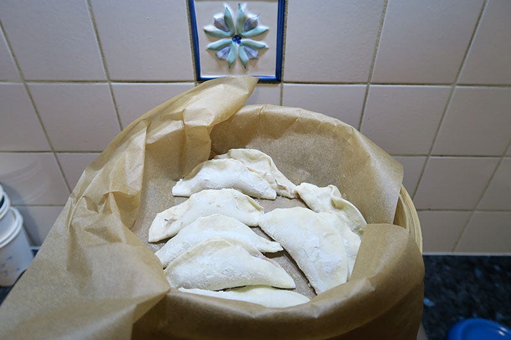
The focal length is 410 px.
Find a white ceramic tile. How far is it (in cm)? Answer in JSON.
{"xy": [76, 115], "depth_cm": 46.5}
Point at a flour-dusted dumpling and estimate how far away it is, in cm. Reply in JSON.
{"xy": [257, 296], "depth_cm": 32.0}
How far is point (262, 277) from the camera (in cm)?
32.6
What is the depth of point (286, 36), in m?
0.414
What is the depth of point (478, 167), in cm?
52.0
